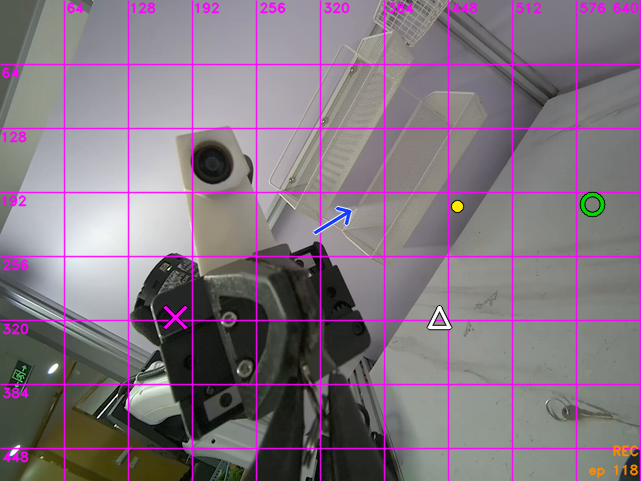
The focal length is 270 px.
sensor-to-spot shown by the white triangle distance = 56 cm.
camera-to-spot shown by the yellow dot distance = 66 cm.
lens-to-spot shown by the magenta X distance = 13 cm.
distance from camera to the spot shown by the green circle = 39 cm.
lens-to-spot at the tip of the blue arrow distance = 65 cm.
